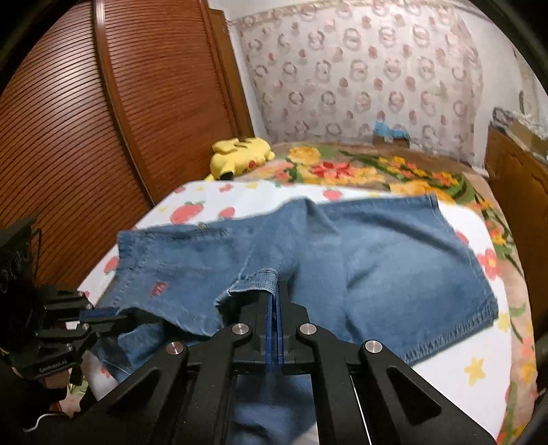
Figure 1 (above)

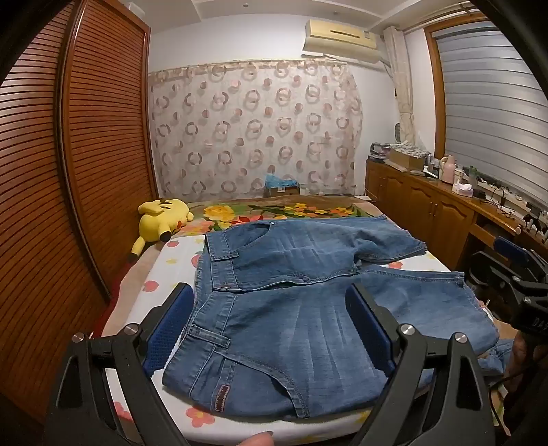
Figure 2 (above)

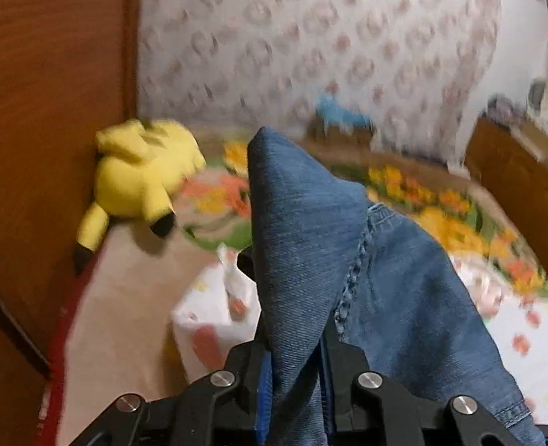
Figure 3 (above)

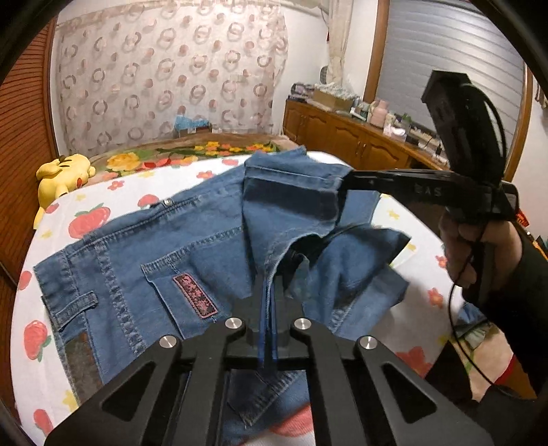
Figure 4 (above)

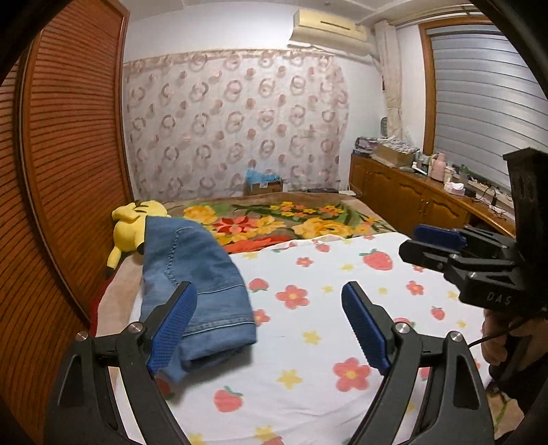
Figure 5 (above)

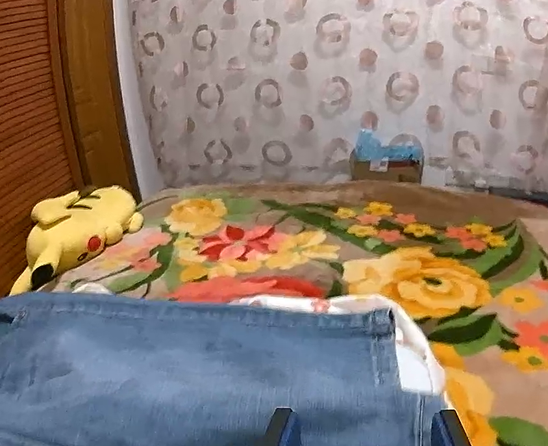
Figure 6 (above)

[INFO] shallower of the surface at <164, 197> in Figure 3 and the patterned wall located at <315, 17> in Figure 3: surface at <164, 197> in Figure 3
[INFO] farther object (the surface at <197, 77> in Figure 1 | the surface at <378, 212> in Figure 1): surface at <197, 77> in Figure 1
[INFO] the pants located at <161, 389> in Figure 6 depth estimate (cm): 20
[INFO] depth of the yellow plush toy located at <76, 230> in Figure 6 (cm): 105
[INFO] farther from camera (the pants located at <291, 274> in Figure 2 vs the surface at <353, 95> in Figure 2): surface at <353, 95> in Figure 2
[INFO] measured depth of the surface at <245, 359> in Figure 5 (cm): 25
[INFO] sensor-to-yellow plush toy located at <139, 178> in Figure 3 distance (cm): 65
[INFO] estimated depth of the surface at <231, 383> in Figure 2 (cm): 20
